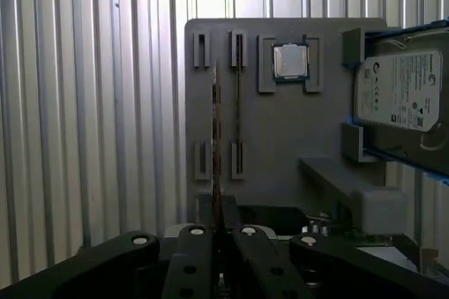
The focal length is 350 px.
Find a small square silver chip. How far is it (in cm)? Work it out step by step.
Pixel: (290, 56)
Edge pixels: (273, 62), (307, 60)
Size in pixels = √((307 - 273)² + (62 - 60)²) = 34 px
Physical size ≈ 3.3 cm
Distance = focal length × physical size / size in pixels = 350 × 3.3 / 34 = 34.0 cm
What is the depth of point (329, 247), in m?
0.102
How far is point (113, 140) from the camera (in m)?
0.360
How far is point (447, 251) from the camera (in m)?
0.369
